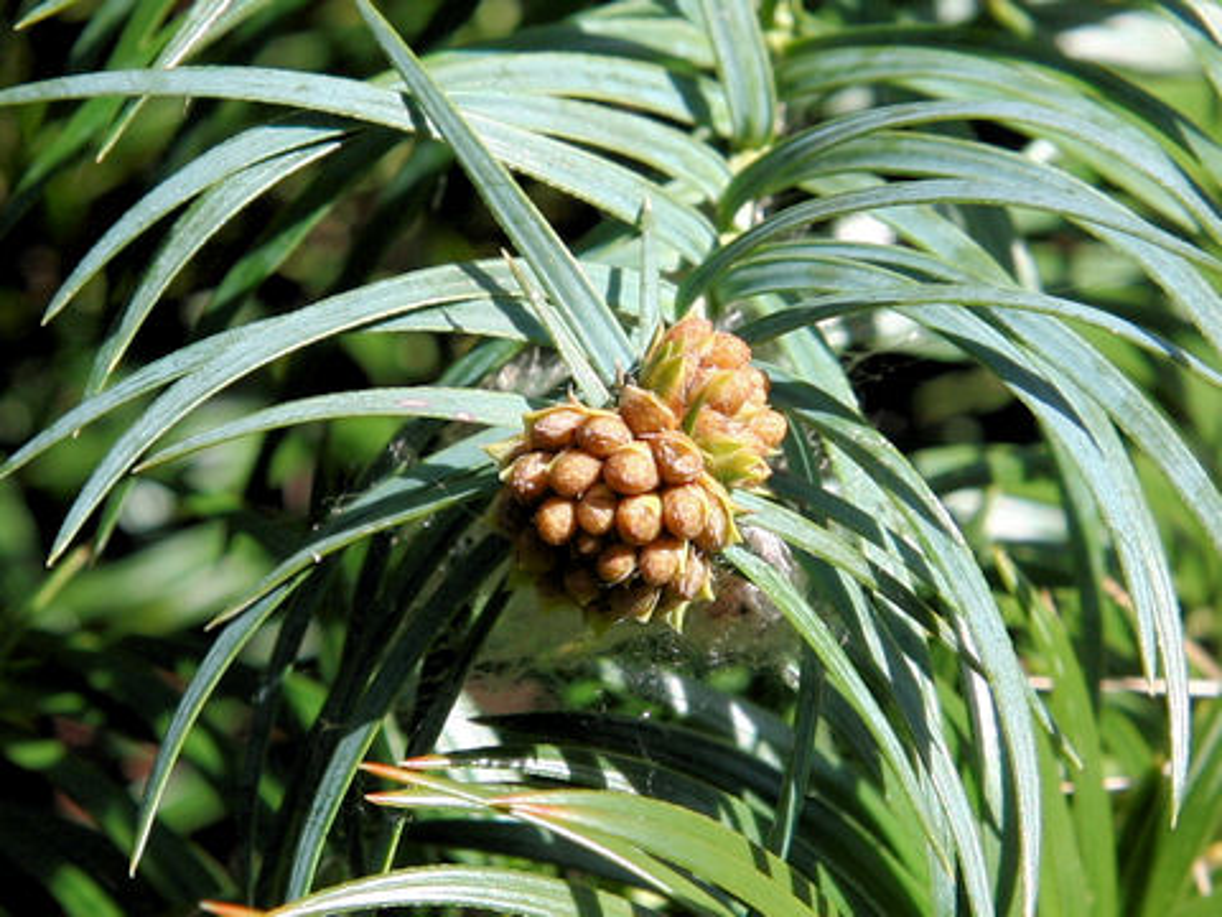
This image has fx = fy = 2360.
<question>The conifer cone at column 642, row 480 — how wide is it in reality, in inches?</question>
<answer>0.8 in</answer>
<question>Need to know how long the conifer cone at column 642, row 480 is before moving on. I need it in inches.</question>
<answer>1.2 in</answer>
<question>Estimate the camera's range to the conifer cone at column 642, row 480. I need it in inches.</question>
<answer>8.5 in</answer>
